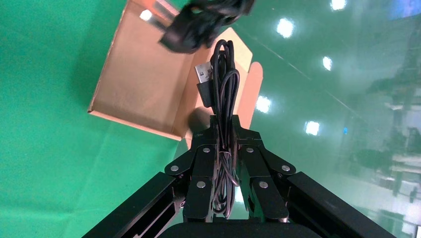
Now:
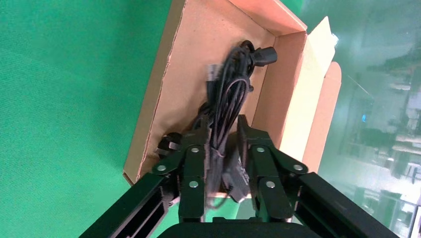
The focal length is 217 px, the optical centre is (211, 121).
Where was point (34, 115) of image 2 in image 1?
[42, 66]
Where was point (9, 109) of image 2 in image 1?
[31, 62]
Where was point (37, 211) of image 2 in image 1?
[40, 119]
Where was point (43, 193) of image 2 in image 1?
[44, 109]
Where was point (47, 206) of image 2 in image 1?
[45, 117]
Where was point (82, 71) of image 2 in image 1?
[69, 47]
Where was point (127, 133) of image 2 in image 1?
[94, 84]
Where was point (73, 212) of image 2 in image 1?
[59, 124]
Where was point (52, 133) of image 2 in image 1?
[51, 77]
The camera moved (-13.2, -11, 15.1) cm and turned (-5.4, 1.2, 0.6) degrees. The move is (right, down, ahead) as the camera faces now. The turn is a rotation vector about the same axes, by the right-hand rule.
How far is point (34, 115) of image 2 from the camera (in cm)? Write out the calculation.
Match in image 1: (42, 66)
Lens distortion: small
Corrected for the turn = (42, 66) rotated by (5.4, -1.2, -0.6) degrees = (29, 44)
Shift in y = 44 − 115 = -71 px
Pixels from centre = 44 − 121 = -77 px
Depth = (focal length × move down − pixels from centre × move ahead) / shift = (217 × (-11) − (-77) × 15.1) / (-71) = (-2387 − (-1162.7)) / (-71) = -1224.3 / (-71) = 17.2 cm
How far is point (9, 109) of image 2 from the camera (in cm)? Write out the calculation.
Match in image 1: (31, 62)
Lens distortion: small
Corrected for the turn = (31, 62) rotated by (5.4, -1.2, -0.6) degrees = (17, 40)
Shift in y = 40 − 109 = -69 px
Pixels from centre = 40 − 121 = -81 px
Depth = (focal length × move down − pixels from centre × move ahead) / shift = (217 × (-11) − (-81) × 15.1) / (-69) = (-2387 − (-1223.1)) / (-69) = -1163.9 / (-69) = 16.9 cm
